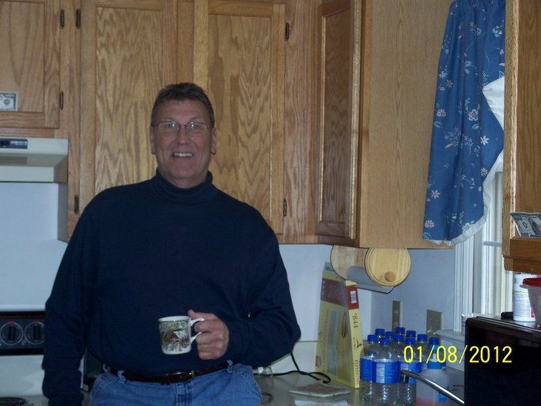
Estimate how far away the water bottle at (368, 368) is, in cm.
410.1
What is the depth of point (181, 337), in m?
3.079
